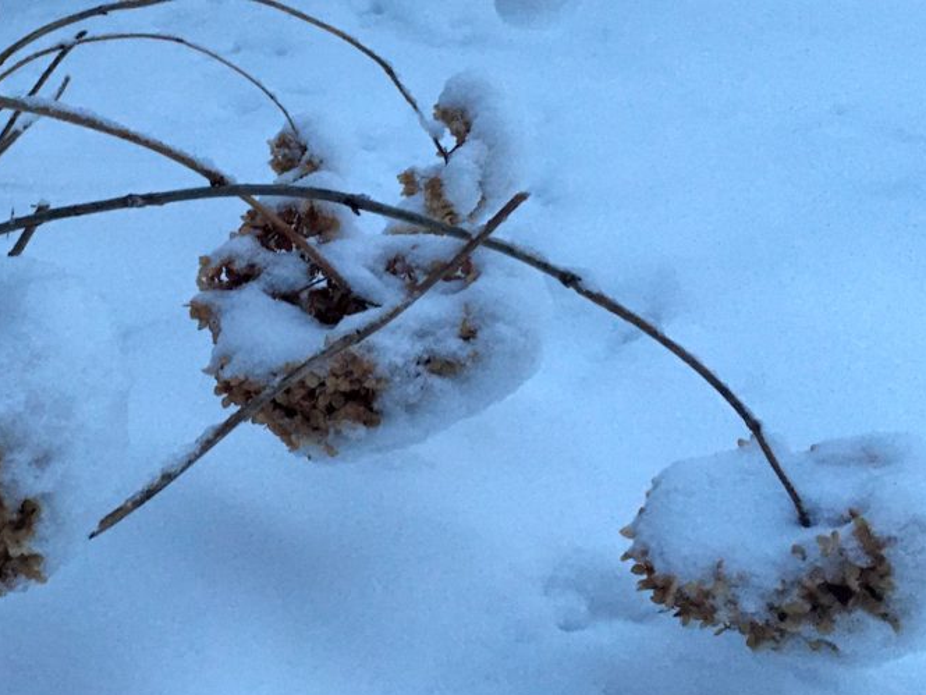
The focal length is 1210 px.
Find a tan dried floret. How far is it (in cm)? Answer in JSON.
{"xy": [790, 596], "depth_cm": 68.0}
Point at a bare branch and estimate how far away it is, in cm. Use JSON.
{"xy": [301, 372], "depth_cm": 64.1}
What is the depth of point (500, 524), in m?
0.880
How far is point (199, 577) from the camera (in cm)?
80.9
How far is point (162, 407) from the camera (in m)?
0.980
